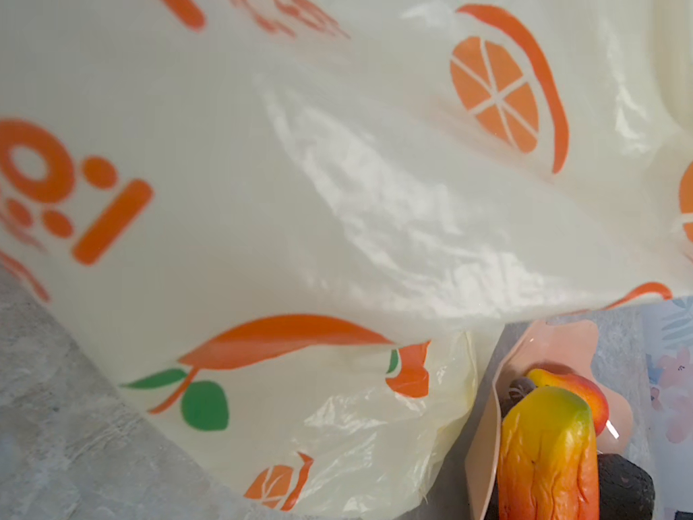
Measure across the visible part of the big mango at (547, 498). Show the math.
Physical span ≈ 4.9 cm
Edges: (498, 500), (598, 497)
Apparent span = √((598 − 498)² + (500 − 497)²) = 100 px
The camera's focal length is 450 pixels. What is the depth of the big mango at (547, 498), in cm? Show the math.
Distance = focal length × physical span / apparent span = 450 × 4.9 / 100 = 22.1 cm
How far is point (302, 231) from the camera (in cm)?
7.0
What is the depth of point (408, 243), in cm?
7.7
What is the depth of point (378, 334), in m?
0.081
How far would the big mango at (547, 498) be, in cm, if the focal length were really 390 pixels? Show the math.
Distance = focal length × physical span / apparent span = 390 × 4.9 / 100 = 19.1 cm
